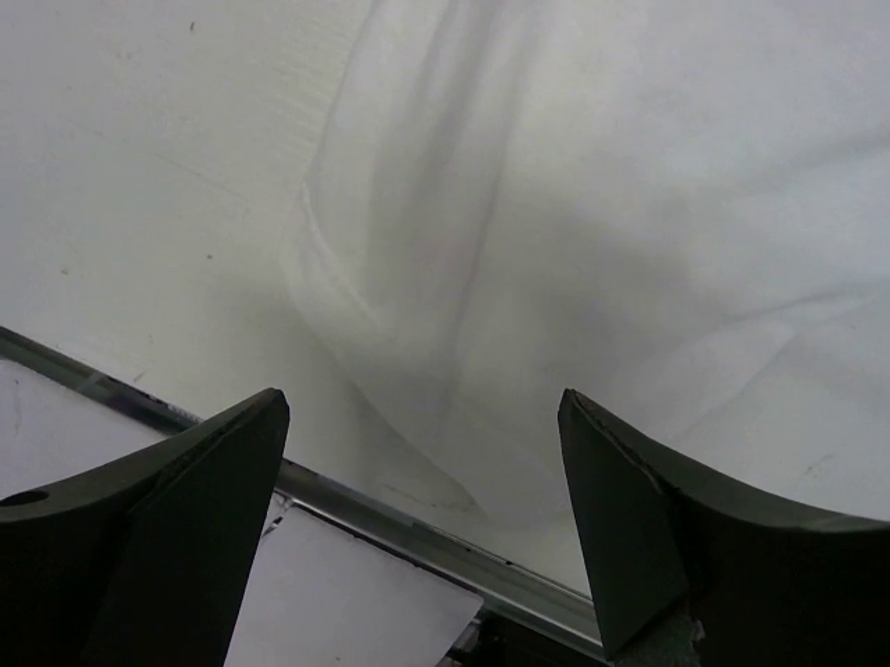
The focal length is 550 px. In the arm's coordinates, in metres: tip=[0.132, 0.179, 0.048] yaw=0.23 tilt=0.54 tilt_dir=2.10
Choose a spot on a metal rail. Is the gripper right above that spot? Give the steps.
Metal rail: pixel (416, 527)
Going straight down, the gripper lands at: (446, 350)
Offset right in the picture: about -0.013 m
Offset up in the picture: about -0.080 m
Picture right, in the arm's axes = (cos(yaw), sin(yaw)) = (cos(0.23), sin(0.23)) = (0.974, 0.228)
Picture up, in the arm's axes = (-sin(yaw), cos(yaw)) = (-0.228, 0.974)
Move = offset right * picture right + offset up * picture up = -0.013 * (0.974, 0.228) + (-0.080) * (-0.228, 0.974) = (0.006, -0.081) m
Goal = tip + move = (0.132, 0.179) + (0.006, -0.081) = (0.138, 0.098) m
Length of the move = sqrt(0.006^2 + (-0.081)^2) = 0.081 m
Lined up (within 0.02 m)? 0.081 >= 0.02, so no
